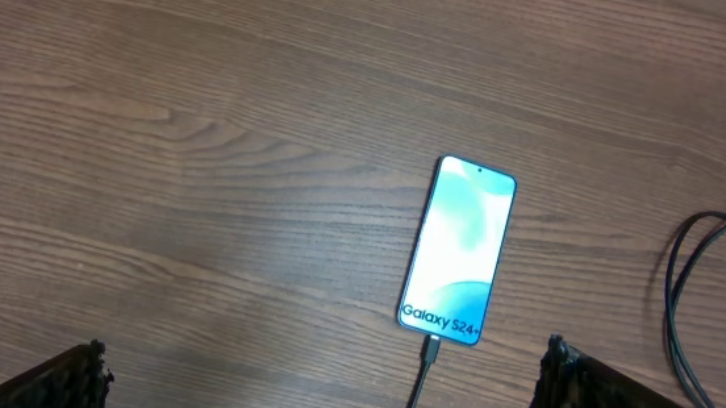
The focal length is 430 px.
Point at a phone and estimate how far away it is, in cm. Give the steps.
Location: (443, 304)
Edge pixels: (436, 335), (481, 164)
Size in the image = sqrt((481 - 436)**2 + (335 - 164)**2) = 177 px
Physical size ~ 15.7 cm
Distance from the camera = focal length * physical size / size in the image = 430 * 15.7 / 177 = 38.1 cm
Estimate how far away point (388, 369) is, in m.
0.363
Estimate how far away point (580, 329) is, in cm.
38.7
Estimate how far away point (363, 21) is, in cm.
40.1
